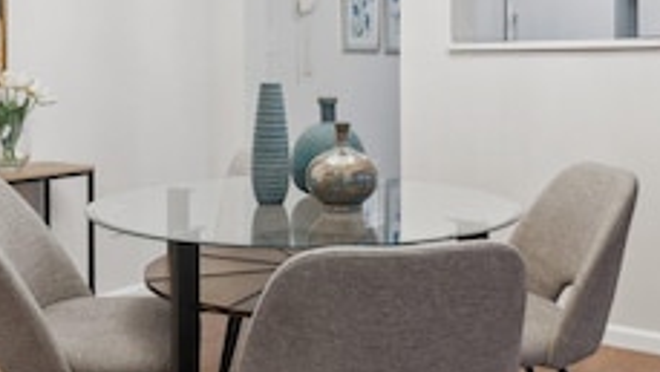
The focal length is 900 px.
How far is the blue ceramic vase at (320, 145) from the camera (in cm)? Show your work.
Edge pixels: (293, 185), (358, 134)
Actual span ≈ 20.0 cm
Span in the image = √((358 - 293)² + (185 - 134)²) = 83 px
Depth = focal length · actual span / span in the image = 900 · 20.0 / 83 = 216.9 cm
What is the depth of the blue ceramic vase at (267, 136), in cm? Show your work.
Edge pixels: (270, 81), (269, 207)
Actual span ≈ 30.8 cm
Span in the image = √((270 - 269)² + (207 - 81)²) = 126 px
Depth = focal length · actual span / span in the image = 900 · 30.8 / 126 = 220.0 cm
